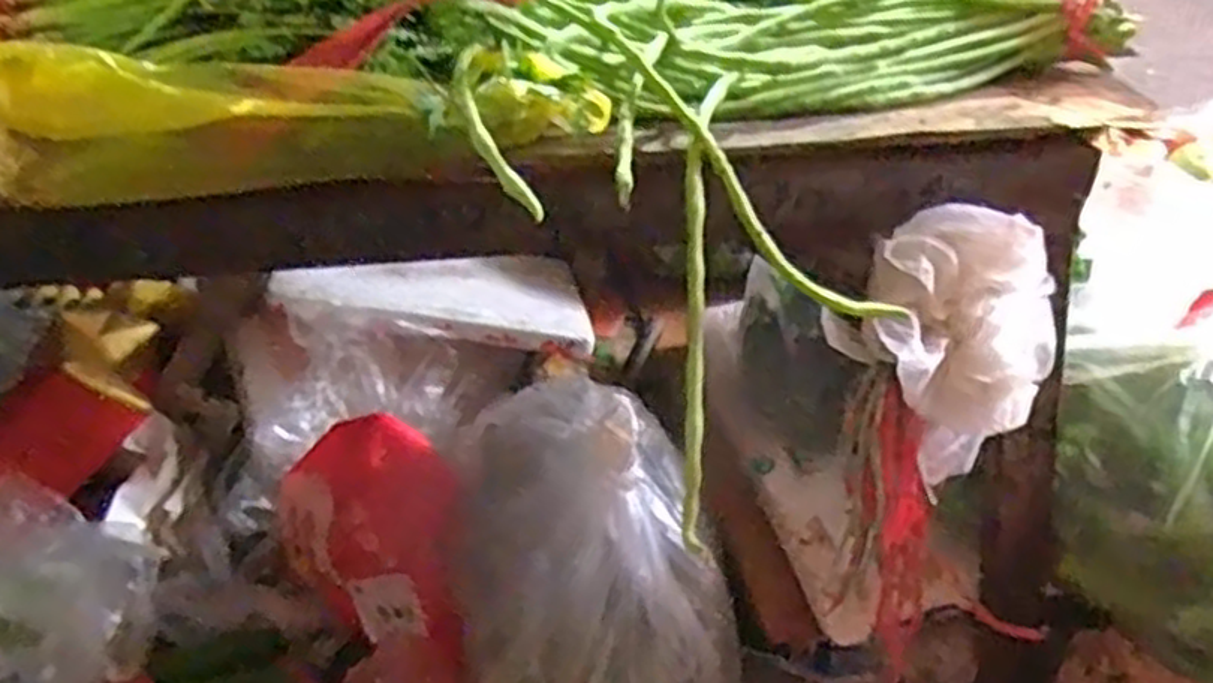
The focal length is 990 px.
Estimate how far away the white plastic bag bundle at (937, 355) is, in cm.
61.0
